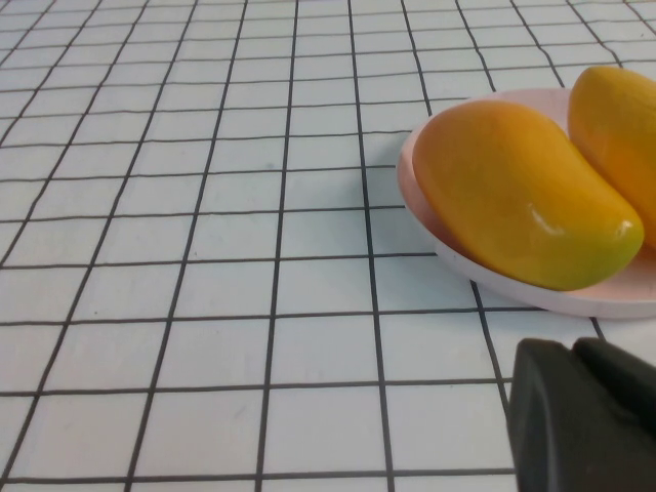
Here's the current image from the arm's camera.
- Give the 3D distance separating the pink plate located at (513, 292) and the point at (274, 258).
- 12.0 cm
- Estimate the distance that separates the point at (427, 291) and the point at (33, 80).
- 37.7 cm
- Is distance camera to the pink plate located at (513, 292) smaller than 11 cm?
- No
